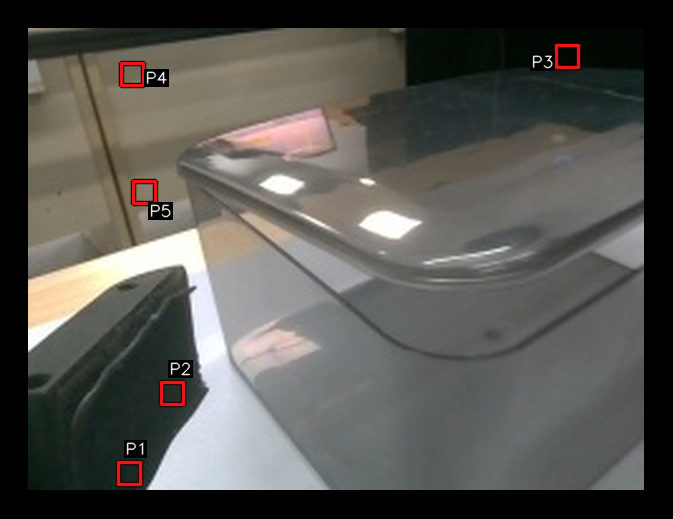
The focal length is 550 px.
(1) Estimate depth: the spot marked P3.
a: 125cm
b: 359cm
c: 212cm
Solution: a: 125cm
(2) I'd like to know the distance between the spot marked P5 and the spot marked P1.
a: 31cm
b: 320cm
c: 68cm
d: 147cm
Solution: d: 147cm
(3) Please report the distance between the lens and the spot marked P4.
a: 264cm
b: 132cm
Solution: b: 132cm
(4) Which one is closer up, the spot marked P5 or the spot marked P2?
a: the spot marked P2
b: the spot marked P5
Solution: a: the spot marked P2
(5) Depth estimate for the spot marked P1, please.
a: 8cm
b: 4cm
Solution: a: 8cm
